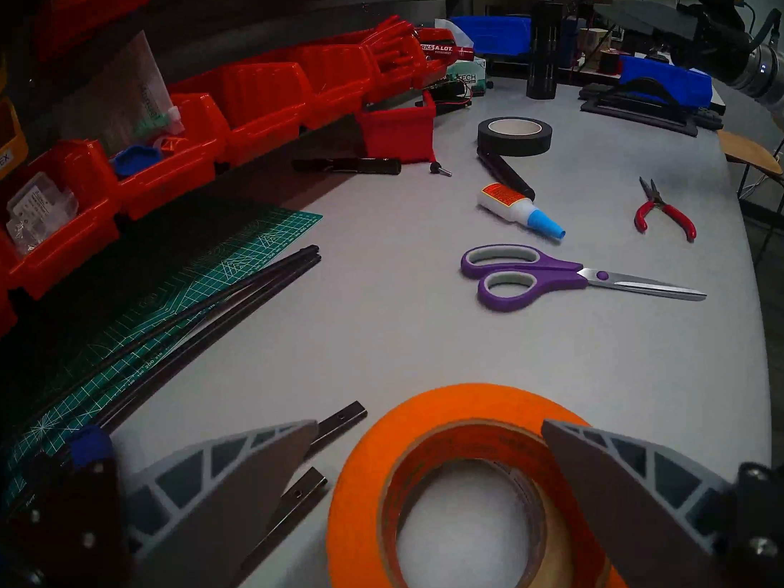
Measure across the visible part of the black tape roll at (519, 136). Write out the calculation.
Physical span: about 10.5 cm
Opposite edges: (478, 134), (551, 138)
Span in the image = sqrt((551 - 478)^2 + (138 - 134)^2) = 73 px
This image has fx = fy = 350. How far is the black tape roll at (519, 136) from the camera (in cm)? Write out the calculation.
Depth = focal length * physical span / span in the image = 350 * 10.5 / 73 = 50.3 cm
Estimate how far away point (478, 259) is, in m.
0.307
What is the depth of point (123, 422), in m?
0.217
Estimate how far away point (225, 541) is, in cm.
6.8
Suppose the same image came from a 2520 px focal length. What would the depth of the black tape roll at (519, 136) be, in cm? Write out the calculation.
Depth = focal length * physical span / span in the image = 2520 * 10.5 / 73 = 362.5 cm
